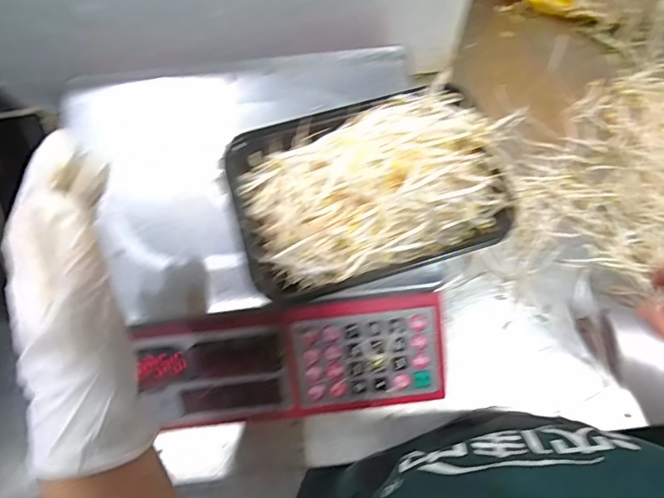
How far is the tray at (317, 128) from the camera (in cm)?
30.9
